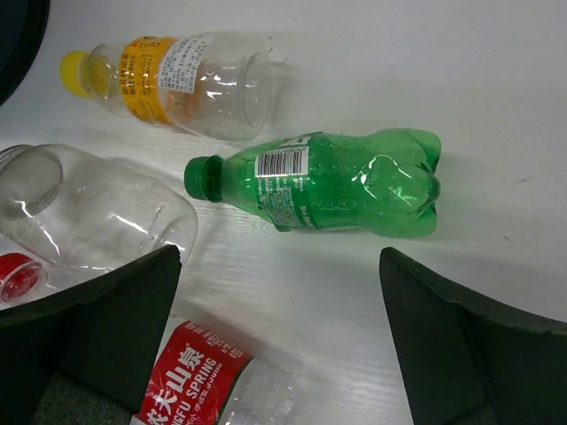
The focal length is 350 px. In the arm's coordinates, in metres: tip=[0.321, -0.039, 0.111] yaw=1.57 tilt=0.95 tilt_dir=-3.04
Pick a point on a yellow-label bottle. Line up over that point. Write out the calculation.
Yellow-label bottle: at (169, 80)
Where the gripper would land: (304, 246)
Error right in the image ≈ -0.071 m
Error up in the image ≈ 0.098 m
Image right, in the arm's axes = (cos(yaw), sin(yaw)) = (cos(1.57), sin(1.57)) = (0.001, 1.000)
Image up, in the arm's axes = (-sin(yaw), cos(yaw)) = (-1.000, 0.001)
Move = error right × image right + error up × image up = -0.071 × (0.001, 1.000) + 0.098 × (-1.000, 0.001) = (-0.098, -0.071) m
New position = tip + move = (0.321, -0.039) + (-0.098, -0.071) = (0.223, -0.110) m
Distance to move = √((-0.098)² + (-0.071)²) = 0.121 m
Already lined up (within 0.02 m)? 0.121 ≥ 0.02, so no
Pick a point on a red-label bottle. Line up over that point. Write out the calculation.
Red-label bottle: at (199, 382)
Where the gripper would land: (304, 246)
Error right in the image ≈ -0.054 m
Error up in the image ≈ -0.076 m
Image right, in the arm's axes = (cos(yaw), sin(yaw)) = (cos(1.57), sin(1.57)) = (0.001, 1.000)
Image up, in the arm's axes = (-sin(yaw), cos(yaw)) = (-1.000, 0.001)
Move = error right × image right + error up × image up = -0.054 × (0.001, 1.000) + (-0.076) × (-1.000, 0.001) = (0.076, -0.054) m
New position = tip + move = (0.321, -0.039) + (0.076, -0.054) = (0.397, -0.093) m
Distance to move = √(0.076² + (-0.054)²) = 0.093 m
Already lined up (within 0.02 m)? 0.093 ≥ 0.02, so no
